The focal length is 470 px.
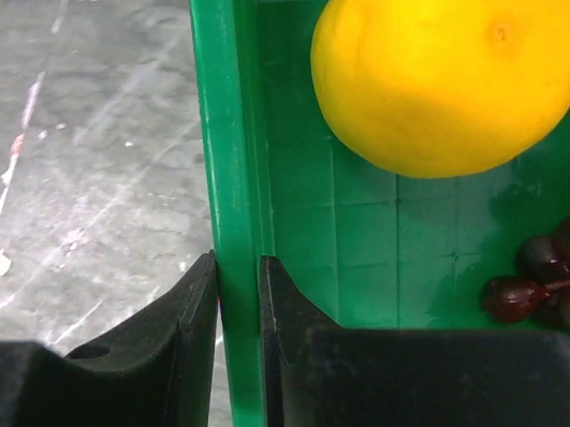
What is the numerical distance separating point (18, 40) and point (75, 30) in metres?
0.024

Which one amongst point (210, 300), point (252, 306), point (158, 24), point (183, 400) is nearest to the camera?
point (183, 400)

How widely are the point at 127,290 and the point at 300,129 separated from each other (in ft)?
0.349

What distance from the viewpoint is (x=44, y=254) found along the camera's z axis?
0.203 meters

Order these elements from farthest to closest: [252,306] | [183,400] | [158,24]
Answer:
[158,24] > [252,306] > [183,400]

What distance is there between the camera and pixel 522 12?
0.115 metres

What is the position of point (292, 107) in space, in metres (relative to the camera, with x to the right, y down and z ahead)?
(0.003, -0.042, 0.183)

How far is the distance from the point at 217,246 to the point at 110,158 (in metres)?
0.088

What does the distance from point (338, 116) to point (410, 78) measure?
1.07 inches

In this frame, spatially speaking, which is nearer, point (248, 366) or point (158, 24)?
point (248, 366)

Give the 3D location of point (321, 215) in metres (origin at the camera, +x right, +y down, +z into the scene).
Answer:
(0.015, 0.001, 0.195)

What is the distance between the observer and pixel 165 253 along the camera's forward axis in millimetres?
206

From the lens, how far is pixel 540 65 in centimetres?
11.9

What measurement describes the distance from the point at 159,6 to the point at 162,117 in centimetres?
4.3

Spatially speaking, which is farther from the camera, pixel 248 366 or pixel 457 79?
pixel 248 366

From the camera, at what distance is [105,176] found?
0.196m

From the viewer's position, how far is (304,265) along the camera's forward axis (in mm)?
200

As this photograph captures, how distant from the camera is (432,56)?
0.117 m

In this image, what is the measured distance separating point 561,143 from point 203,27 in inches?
6.04

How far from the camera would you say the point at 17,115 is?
0.187m

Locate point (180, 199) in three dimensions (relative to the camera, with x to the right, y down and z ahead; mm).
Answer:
(-46, -6, 200)

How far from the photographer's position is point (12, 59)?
0.182 m

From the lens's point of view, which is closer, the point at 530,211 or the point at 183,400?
the point at 183,400
